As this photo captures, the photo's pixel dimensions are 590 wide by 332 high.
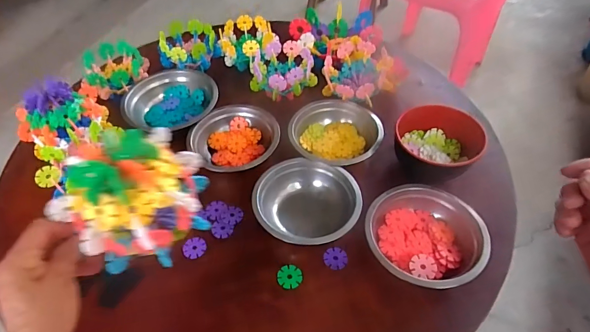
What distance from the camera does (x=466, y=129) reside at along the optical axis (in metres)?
0.553

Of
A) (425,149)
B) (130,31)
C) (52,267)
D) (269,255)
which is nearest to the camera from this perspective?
(52,267)

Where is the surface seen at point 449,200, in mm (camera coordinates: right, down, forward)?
(203, 47, 501)

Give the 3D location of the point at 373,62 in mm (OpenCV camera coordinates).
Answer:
(137, -182, 680)

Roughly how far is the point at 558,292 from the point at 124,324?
0.983m

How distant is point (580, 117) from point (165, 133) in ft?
5.152

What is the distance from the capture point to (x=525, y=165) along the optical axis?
1554 mm

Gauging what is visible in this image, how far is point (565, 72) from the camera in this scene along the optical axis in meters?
1.463

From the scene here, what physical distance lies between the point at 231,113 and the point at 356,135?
0.677 ft

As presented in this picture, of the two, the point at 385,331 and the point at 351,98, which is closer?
the point at 385,331

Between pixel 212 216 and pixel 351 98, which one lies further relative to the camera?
pixel 351 98

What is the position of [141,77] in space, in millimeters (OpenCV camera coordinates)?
(-282, -160, 669)

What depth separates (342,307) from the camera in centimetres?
44.6

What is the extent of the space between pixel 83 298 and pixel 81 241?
235 millimetres

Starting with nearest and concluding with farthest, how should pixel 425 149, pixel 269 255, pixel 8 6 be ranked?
1. pixel 269 255
2. pixel 425 149
3. pixel 8 6

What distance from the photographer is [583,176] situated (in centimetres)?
33.4

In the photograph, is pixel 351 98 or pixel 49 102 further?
pixel 351 98

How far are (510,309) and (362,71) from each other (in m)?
0.744

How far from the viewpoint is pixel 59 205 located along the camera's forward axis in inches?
11.54

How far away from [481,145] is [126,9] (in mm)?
1891

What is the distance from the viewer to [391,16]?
66.59 inches

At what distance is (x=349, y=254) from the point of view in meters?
0.496

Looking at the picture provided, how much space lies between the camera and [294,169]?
0.515 m
